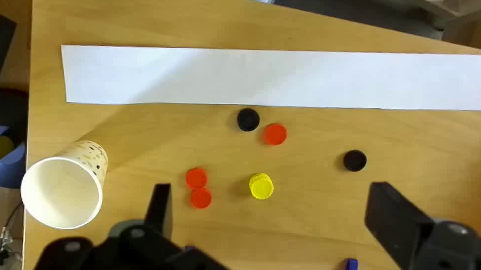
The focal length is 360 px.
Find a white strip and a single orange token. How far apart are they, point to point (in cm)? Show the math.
White strip: pixel (280, 77), depth ≈ 48.6 cm
Single orange token: pixel (275, 133), depth ≈ 50.6 cm
Difference across the image ≈ 7.5 cm
Depth difference = 50.6 - 48.6 = 2.0 cm
Distance = √(difference across the image² + depth difference²) = √(7.5² + 2.0²) = 7.8 cm
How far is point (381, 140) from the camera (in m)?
0.521
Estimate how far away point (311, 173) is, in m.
0.535
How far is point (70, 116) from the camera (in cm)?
49.7
